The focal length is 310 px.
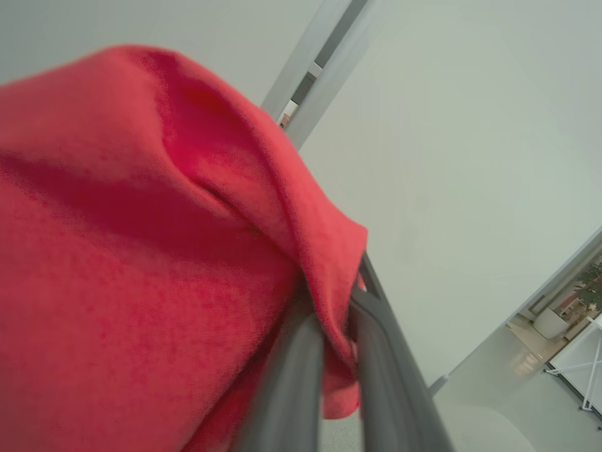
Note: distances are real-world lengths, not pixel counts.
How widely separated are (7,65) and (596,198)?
4.202 ft

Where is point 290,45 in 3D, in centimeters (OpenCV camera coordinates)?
(-1.4, -25.9, 44.0)

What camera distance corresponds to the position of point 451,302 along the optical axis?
867 millimetres

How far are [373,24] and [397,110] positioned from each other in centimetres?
14.0

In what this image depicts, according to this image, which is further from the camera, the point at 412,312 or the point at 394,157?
the point at 412,312

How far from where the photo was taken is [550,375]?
293.0cm

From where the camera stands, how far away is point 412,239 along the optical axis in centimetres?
69.4

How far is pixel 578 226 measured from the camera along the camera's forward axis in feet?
2.791

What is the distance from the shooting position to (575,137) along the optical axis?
660 mm

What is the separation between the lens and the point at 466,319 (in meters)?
0.941

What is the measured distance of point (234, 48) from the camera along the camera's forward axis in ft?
1.392

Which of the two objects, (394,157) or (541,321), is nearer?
(394,157)

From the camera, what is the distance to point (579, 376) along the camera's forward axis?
108.57 inches

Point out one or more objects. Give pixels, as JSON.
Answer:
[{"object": "red clothing", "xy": [116, 251]}]

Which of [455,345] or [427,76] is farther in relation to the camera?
[455,345]

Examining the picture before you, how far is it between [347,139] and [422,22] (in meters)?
0.212

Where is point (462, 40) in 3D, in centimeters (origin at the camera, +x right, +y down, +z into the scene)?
(26.9, -31.0, 48.3)

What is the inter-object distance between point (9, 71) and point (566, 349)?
4316mm
